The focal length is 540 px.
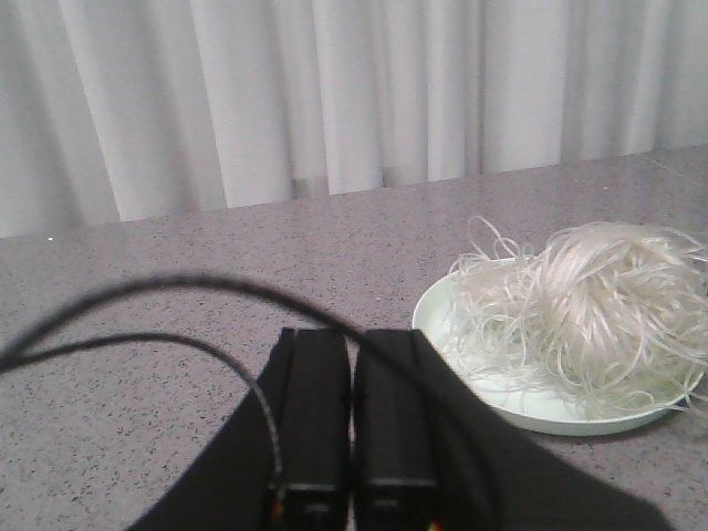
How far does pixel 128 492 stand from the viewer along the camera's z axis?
12.06 inches

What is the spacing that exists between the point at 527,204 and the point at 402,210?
0.462 feet

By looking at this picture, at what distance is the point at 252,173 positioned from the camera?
68.1cm

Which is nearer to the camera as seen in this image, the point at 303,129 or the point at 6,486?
the point at 6,486

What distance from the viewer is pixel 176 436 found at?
34.1 cm

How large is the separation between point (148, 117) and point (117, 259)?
176 mm

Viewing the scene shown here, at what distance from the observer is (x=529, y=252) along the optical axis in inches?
20.12

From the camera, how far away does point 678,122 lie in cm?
74.2

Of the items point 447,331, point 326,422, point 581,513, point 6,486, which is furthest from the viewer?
point 447,331

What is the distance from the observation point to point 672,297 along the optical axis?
12.64 inches

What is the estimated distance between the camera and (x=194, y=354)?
16.37 inches

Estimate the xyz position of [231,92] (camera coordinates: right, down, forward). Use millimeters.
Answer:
(-143, -172, 631)

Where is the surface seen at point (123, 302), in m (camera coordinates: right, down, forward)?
(-0.212, 0.056, 0.500)

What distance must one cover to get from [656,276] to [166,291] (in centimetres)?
40.1

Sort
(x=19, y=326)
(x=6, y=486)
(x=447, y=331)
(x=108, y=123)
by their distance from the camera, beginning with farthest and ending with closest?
(x=108, y=123) → (x=19, y=326) → (x=447, y=331) → (x=6, y=486)

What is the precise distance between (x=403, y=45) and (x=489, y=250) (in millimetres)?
288

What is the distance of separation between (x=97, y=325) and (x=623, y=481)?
406 mm

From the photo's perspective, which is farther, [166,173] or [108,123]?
[166,173]

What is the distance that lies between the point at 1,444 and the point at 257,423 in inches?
14.06

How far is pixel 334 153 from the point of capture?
2.230 ft

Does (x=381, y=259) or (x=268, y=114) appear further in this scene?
(x=268, y=114)

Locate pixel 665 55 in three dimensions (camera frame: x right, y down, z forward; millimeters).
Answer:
(388, -231, 684)

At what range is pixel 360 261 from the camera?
0.528m
